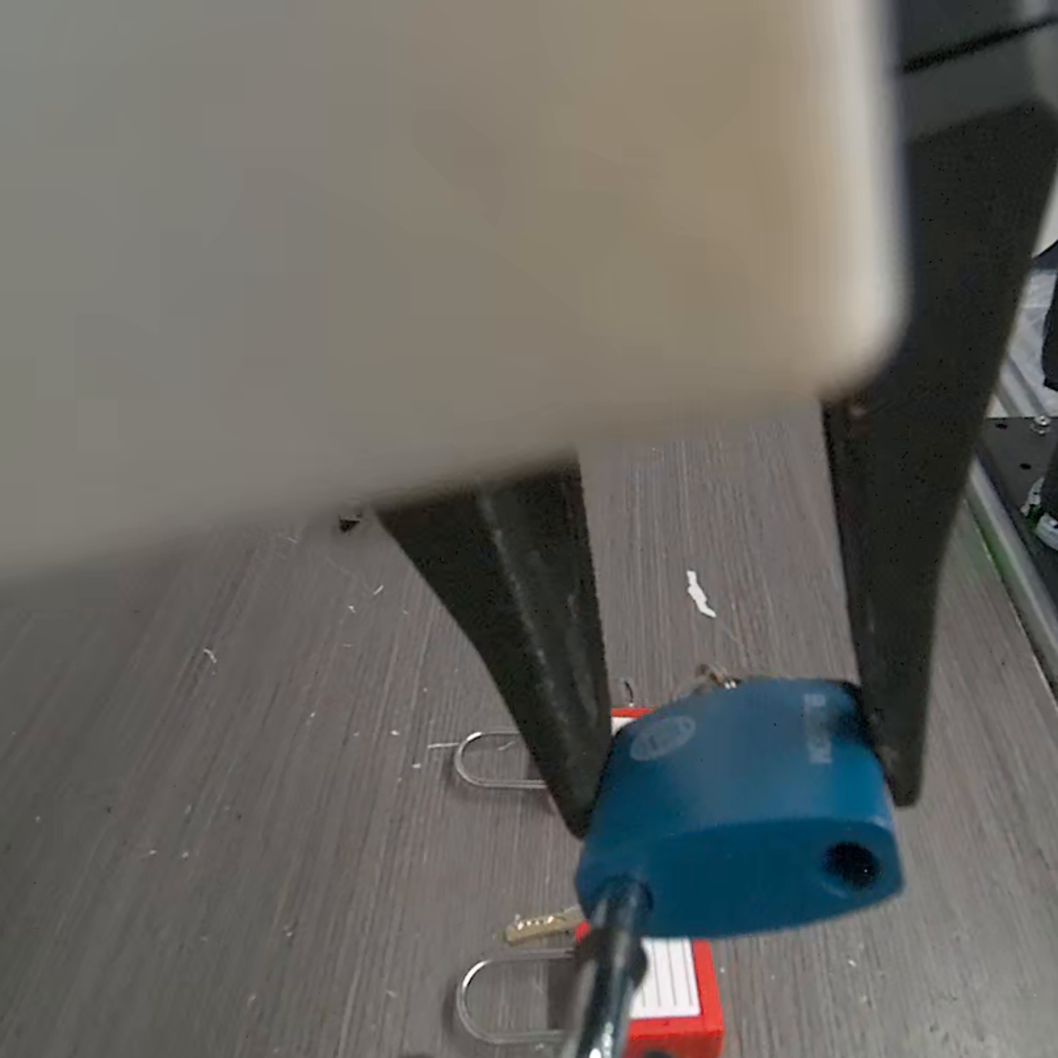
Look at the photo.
true width of the blue padlock: 3.5 cm.
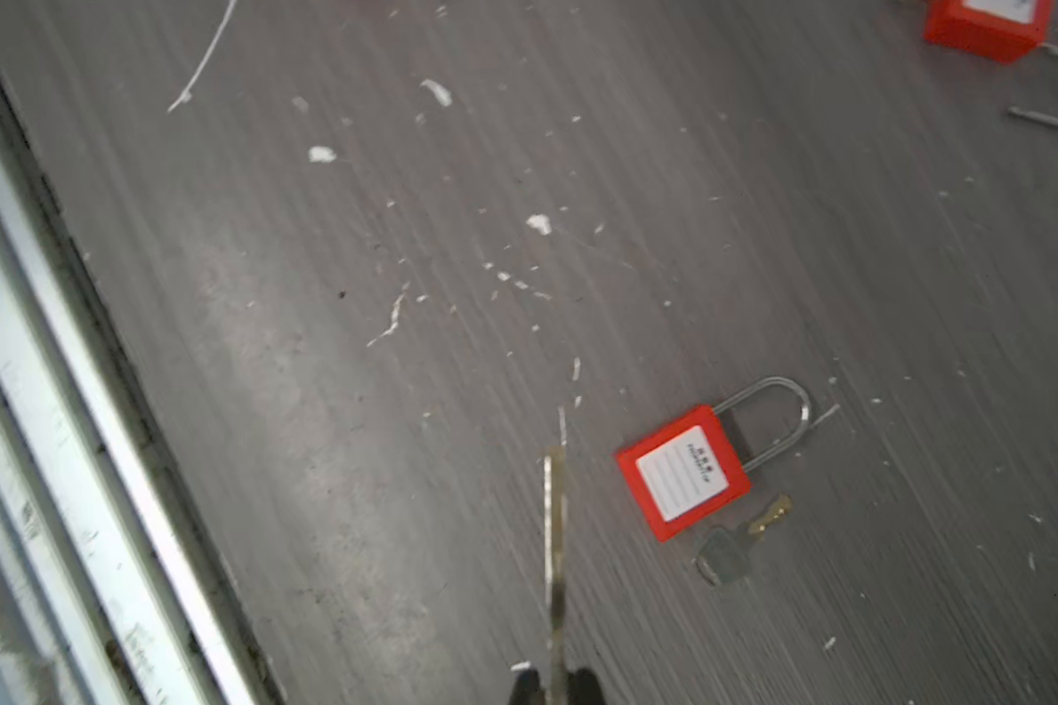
true width of the red padlock at (685, 473): 3.9 cm.
